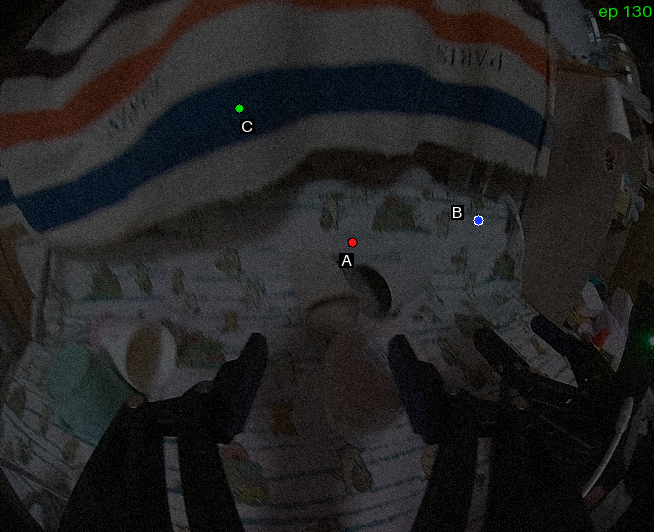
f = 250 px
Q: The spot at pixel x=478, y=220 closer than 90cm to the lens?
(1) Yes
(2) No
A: 1
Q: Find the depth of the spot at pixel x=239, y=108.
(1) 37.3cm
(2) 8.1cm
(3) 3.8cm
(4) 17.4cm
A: 4
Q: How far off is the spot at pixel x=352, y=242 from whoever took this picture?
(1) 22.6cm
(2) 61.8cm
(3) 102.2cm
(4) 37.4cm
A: 4
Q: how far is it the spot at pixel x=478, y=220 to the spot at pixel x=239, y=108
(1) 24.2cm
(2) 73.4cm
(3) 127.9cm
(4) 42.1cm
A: 4
